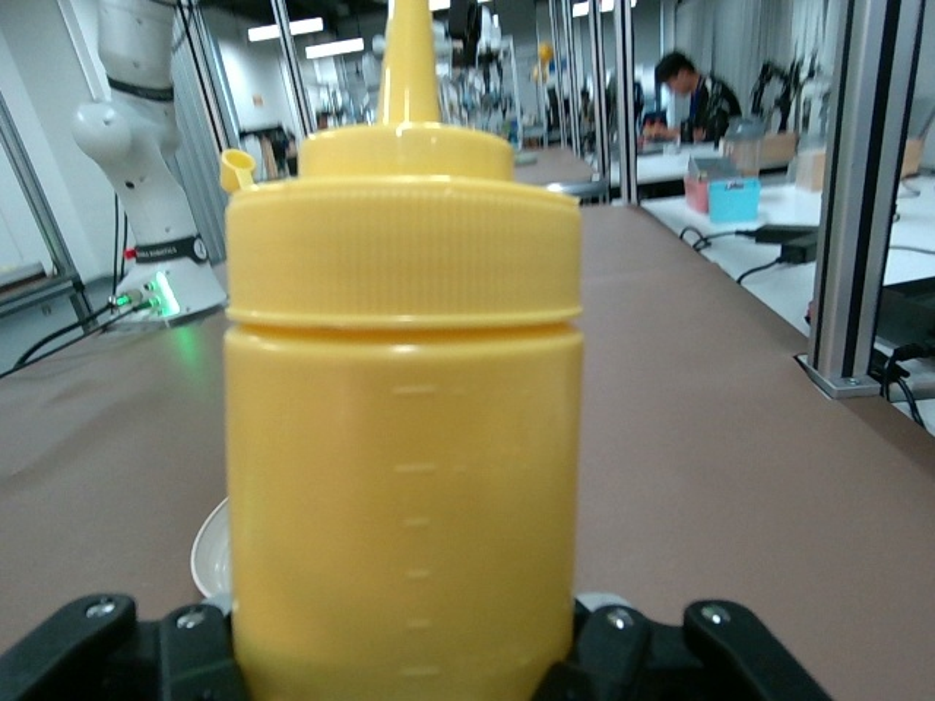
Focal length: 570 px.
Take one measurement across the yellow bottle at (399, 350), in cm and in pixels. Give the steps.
Actual size ≈ 5.5 cm
Opposite edges: (226, 353), (582, 348)
Size in pixels = √((582 - 226)² + (353 - 348)²) = 356 px
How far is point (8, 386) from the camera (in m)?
0.870
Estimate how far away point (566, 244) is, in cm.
8.9
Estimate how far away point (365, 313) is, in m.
0.076
